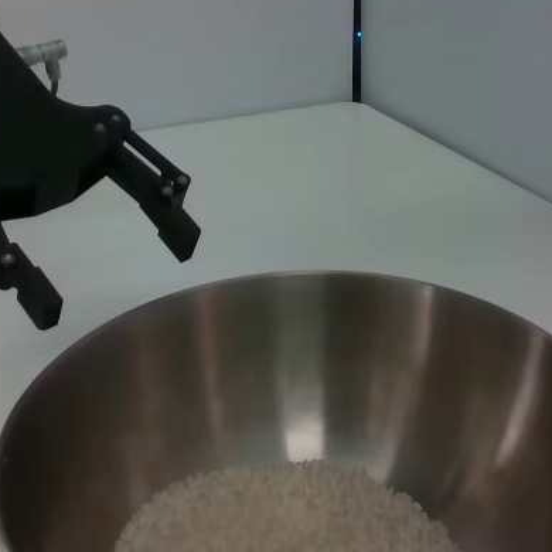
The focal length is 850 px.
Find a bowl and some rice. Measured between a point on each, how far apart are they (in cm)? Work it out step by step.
Bowl: pixel (387, 355), depth: about 40.4 cm
Rice: pixel (288, 511), depth: about 37.2 cm
Offset in the image plane: about 7.7 cm
Depth offset = 40.4 - 37.2 = 3.2 cm
Total distance = sqrt(offset in the image plane^2 + depth offset^2) = sqrt(7.7^2 + 3.2^2) = 8.3 cm
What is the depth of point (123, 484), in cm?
36.7
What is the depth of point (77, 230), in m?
0.674
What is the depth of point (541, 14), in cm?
66.9
